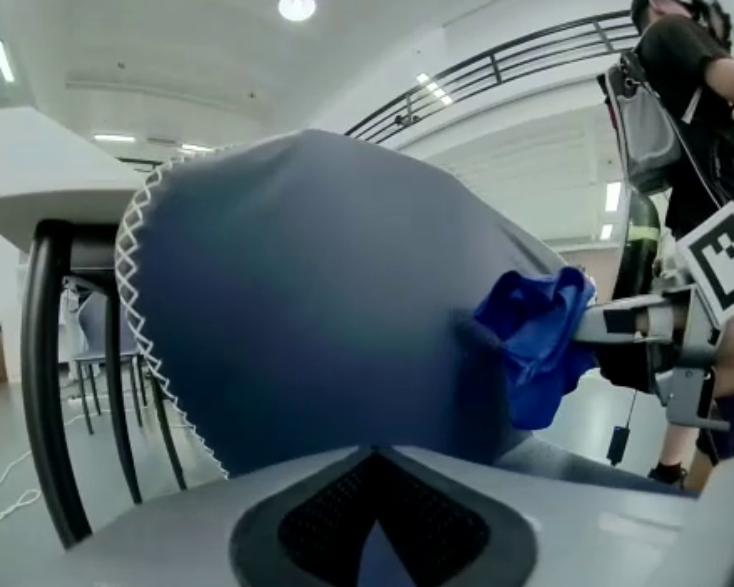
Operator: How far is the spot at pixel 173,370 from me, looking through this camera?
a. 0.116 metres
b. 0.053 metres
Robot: a
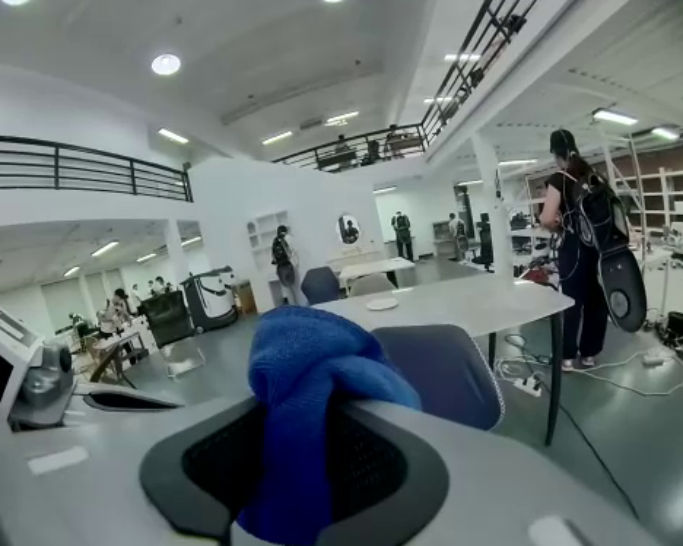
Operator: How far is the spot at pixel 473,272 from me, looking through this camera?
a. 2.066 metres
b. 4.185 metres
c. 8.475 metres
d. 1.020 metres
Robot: b
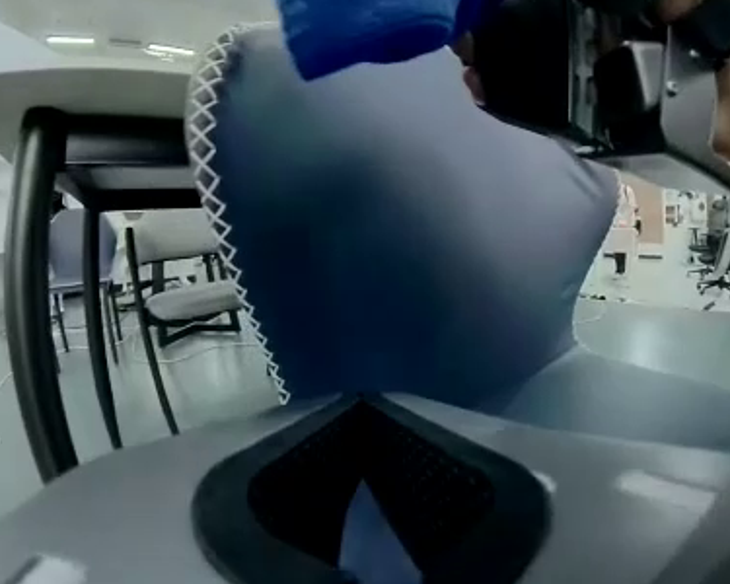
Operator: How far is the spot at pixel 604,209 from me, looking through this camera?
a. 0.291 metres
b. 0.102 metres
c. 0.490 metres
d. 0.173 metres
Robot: a
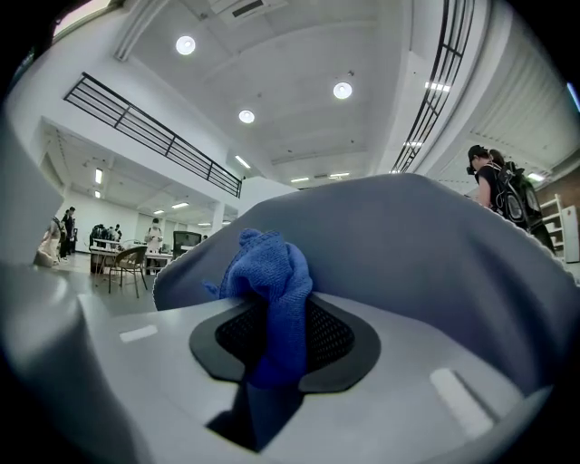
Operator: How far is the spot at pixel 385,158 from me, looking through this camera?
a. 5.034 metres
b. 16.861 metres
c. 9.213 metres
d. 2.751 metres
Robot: a
